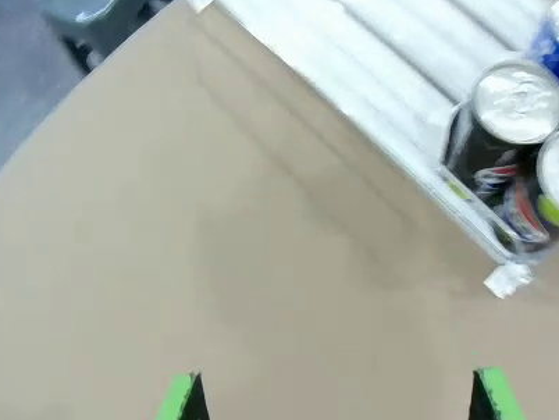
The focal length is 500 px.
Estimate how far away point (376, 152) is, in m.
0.383
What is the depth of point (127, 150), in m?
0.396
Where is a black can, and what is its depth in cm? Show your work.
Position in the image: (515, 109)
Edges: (472, 95), (527, 148)
Apparent span = √((527 − 472)² + (148 − 95)²) = 76 px
Real span ≈ 4.1 cm
Distance = focal length × real span ÷ apparent span = 500 × 4.1 ÷ 76 = 27.0 cm
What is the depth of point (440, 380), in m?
0.348
